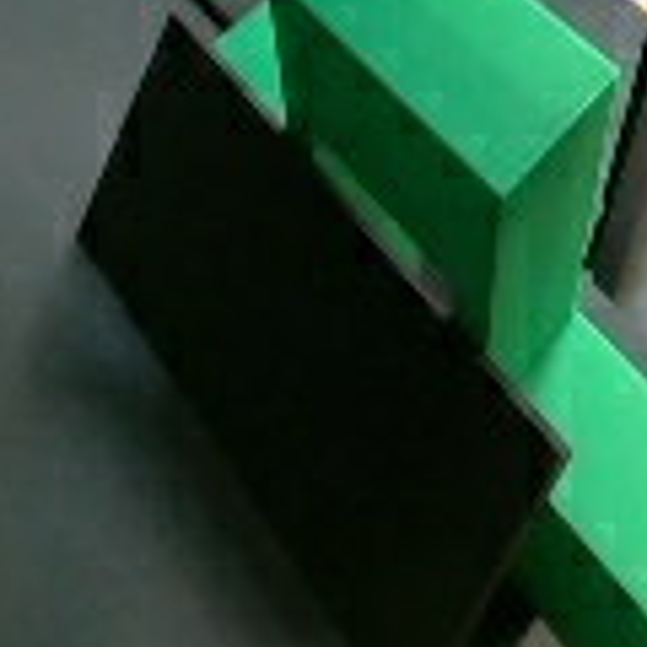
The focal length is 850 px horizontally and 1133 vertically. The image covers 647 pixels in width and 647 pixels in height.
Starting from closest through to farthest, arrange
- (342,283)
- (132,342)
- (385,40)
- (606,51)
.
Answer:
(385,40)
(342,283)
(132,342)
(606,51)

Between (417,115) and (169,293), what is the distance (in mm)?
79

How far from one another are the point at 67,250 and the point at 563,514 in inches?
4.80

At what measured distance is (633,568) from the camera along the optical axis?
160 mm

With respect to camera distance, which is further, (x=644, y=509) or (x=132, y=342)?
(x=132, y=342)

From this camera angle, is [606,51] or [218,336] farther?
[606,51]

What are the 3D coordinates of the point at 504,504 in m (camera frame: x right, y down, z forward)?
(0.032, 0.024, 0.149)

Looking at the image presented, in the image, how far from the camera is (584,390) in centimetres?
17.5

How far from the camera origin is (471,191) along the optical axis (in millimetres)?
136

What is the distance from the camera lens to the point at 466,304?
155 mm

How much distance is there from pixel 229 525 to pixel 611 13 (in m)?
0.402

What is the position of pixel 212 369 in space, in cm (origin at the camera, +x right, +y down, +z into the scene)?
(-2.4, 0.7, 18.7)

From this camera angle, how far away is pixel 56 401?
0.537ft

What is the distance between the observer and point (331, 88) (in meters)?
0.160

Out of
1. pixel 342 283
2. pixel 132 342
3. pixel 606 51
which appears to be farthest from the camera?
pixel 606 51

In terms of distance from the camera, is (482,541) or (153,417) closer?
(482,541)

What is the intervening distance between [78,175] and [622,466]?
156 millimetres

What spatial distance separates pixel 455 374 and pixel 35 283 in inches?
3.67

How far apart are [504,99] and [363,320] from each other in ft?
0.149

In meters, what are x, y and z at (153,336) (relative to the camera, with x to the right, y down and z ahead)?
(-0.039, 0.002, 0.198)

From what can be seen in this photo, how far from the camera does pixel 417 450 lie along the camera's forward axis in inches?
6.27

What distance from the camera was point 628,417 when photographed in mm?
172

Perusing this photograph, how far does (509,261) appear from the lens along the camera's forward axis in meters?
0.143
